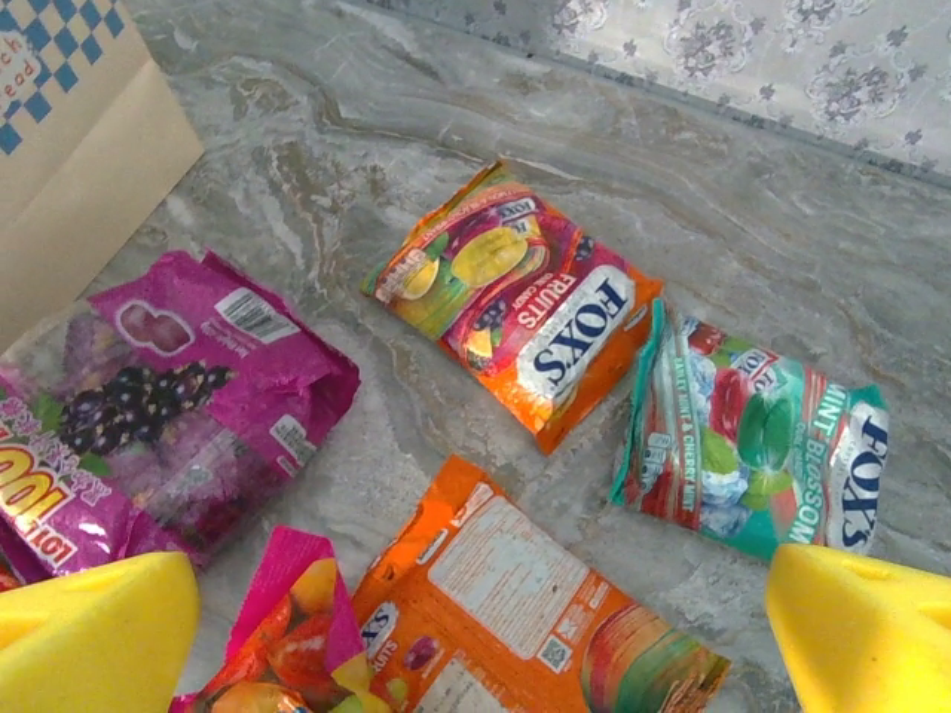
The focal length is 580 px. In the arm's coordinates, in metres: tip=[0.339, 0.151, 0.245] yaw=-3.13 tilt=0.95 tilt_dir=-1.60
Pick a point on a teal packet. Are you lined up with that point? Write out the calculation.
Teal packet: pixel (751, 452)
Going straight down, the gripper lands at: (461, 640)
Error right in the image: about 0.149 m
Error up in the image: about 0.084 m
Image right, in the arm's axes = (cos(yaw), sin(yaw)) = (cos(-3.13), sin(-3.13)) = (-1.000, -0.012)
Image up, in the arm's axes = (-sin(yaw), cos(yaw)) = (0.012, -1.000)
Move = error right * image right + error up * image up = 0.149 * (-1.000, -0.012) + 0.084 * (0.012, -1.000) = (-0.148, -0.086) m
Target = tip + move = (0.339, 0.151) + (-0.148, -0.086) = (0.191, 0.065) m
Distance to move = sqrt((-0.148)^2 + (-0.086)^2) = 0.171 m
Lined up (within 0.02 m)? 0.171 >= 0.02, so no
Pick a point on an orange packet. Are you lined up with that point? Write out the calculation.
Orange packet: pixel (486, 620)
Going straight down, the gripper lands at: (461, 640)
Error right in the image: about 0.012 m
Error up in the image: about 0.009 m
Image right, in the arm's axes = (cos(yaw), sin(yaw)) = (cos(-3.13), sin(-3.13)) = (-1.000, -0.012)
Image up, in the arm's axes = (-sin(yaw), cos(yaw)) = (0.012, -1.000)
Move = error right * image right + error up * image up = 0.012 * (-1.000, -0.012) + 0.009 * (0.012, -1.000) = (-0.012, -0.009) m
Target = tip + move = (0.339, 0.151) + (-0.012, -0.009) = (0.327, 0.142) m
Distance to move = sqrt((-0.012)^2 + (-0.009)^2) = 0.015 m
Lined up (within 0.02 m)? 0.015 < 0.02, so yes
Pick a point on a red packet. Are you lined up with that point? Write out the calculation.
Red packet: pixel (294, 657)
Going straight down, the gripper lands at: (461, 640)
Error right in the image: about -0.064 m
Error up in the image: about -0.007 m
Image right, in the arm's axes = (cos(yaw), sin(yaw)) = (cos(-3.13), sin(-3.13)) = (-1.000, -0.012)
Image up, in the arm's axes = (-sin(yaw), cos(yaw)) = (0.012, -1.000)
Move = error right * image right + error up * image up = -0.064 * (-1.000, -0.012) + (-0.007) * (0.012, -1.000) = (0.064, 0.008) m
Target = tip + move = (0.339, 0.151) + (0.064, 0.008) = (0.403, 0.159) m
Distance to move = sqrt(0.064^2 + 0.008^2) = 0.064 m
Lined up (within 0.02 m)? 0.064 >= 0.02, so no
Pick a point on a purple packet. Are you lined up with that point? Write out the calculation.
Purple packet: pixel (164, 407)
Going straight down, the gripper lands at: (461, 640)
Error right in the image: about -0.143 m
Error up in the image: about 0.102 m
Image right, in the arm's axes = (cos(yaw), sin(yaw)) = (cos(-3.13), sin(-3.13)) = (-1.000, -0.012)
Image up, in the arm's axes = (-sin(yaw), cos(yaw)) = (0.012, -1.000)
Move = error right * image right + error up * image up = -0.143 * (-1.000, -0.012) + 0.102 * (0.012, -1.000) = (0.144, -0.100) m
Target = tip + move = (0.339, 0.151) + (0.144, -0.100) = (0.483, 0.051) m
Distance to move = sqrt(0.144^2 + (-0.100)^2) = 0.175 m
Lined up (within 0.02 m)? 0.175 >= 0.02, so no
